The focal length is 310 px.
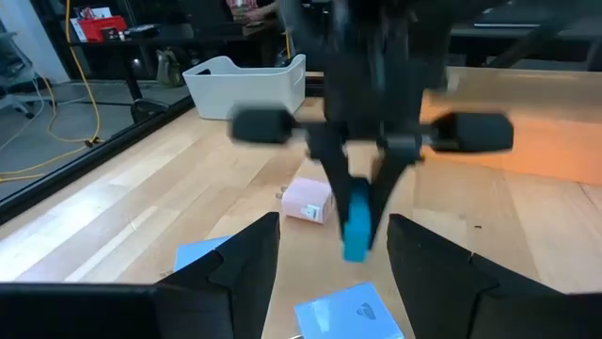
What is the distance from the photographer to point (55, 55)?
3.652m

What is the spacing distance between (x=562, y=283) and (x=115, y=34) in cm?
262.0

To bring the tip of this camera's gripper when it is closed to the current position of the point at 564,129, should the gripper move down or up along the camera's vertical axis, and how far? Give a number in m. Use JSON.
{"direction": "up", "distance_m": 0.061}

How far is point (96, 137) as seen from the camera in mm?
2558

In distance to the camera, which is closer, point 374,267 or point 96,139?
point 374,267

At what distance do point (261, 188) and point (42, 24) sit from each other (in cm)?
468.3

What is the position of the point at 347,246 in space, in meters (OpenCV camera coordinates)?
(0.030, 0.051, 0.211)

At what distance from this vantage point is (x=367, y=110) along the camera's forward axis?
184mm

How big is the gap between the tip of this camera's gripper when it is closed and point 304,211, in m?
0.184

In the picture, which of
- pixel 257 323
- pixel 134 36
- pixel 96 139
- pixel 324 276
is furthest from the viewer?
pixel 96 139

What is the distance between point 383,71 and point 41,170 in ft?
9.106

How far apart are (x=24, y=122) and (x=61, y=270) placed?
3.810 m

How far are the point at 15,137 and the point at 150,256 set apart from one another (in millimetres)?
3504

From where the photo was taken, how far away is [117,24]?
2.159m

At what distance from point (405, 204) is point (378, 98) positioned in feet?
0.553

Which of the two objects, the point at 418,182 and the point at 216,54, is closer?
the point at 418,182

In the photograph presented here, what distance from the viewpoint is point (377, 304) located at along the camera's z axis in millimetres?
191

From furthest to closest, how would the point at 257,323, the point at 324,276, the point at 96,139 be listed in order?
the point at 96,139
the point at 324,276
the point at 257,323

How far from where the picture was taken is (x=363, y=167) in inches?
14.89

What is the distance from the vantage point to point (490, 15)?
0.741 meters

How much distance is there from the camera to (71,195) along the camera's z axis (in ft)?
1.232

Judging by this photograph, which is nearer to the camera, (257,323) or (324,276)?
(257,323)

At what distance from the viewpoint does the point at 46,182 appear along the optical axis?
1.241 ft

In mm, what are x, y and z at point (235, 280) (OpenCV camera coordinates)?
(-14, 21, 61)

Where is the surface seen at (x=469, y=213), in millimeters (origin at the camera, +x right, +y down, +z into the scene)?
(160, 39, 292)

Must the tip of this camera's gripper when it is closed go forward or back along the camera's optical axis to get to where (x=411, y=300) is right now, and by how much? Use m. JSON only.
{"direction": "back", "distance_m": 0.024}

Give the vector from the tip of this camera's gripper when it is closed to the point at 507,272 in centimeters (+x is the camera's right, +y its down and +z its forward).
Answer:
(3.3, 0.2, -4.5)
